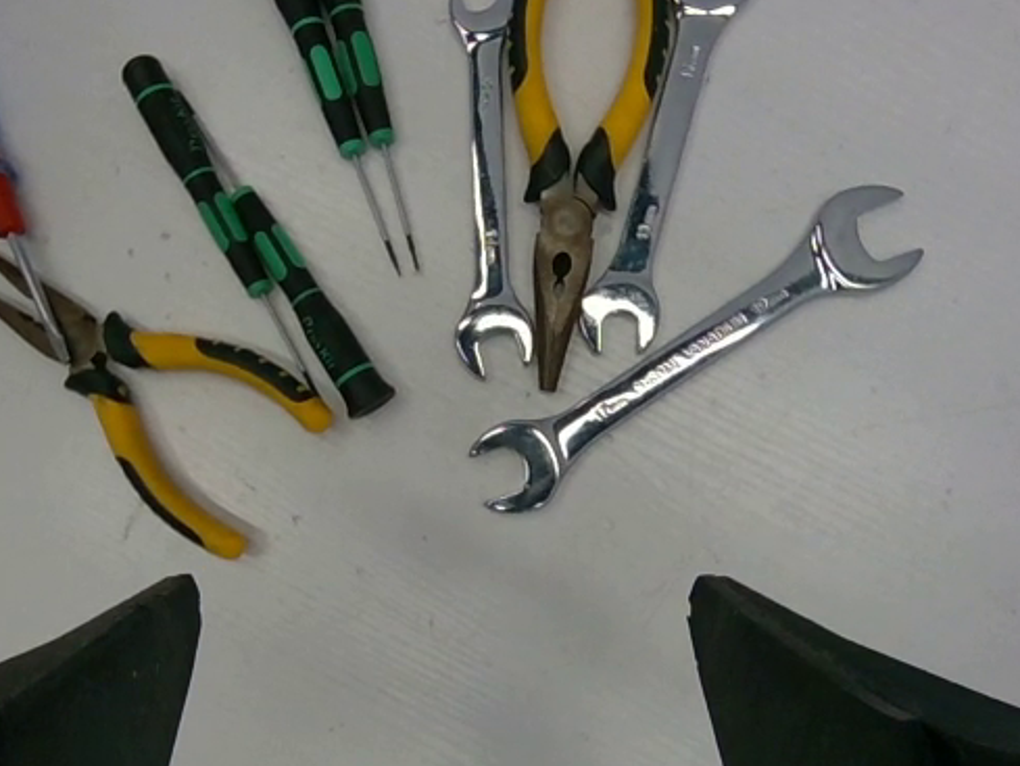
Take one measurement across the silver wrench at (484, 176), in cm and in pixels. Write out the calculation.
Physical span: about 12.1 cm
Edges: (476, 12), (493, 335)
Span in pixels = sqrt((493 - 476)^2 + (335 - 12)^2) = 323 px
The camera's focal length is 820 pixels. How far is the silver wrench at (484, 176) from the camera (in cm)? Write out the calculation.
Depth = focal length * physical span / span in pixels = 820 * 12.1 / 323 = 30.7 cm
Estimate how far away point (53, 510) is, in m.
0.321
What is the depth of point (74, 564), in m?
0.320
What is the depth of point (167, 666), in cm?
13.4
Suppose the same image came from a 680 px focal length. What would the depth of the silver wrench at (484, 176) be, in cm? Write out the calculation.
Depth = focal length * physical span / span in pixels = 680 * 12.1 / 323 = 25.5 cm
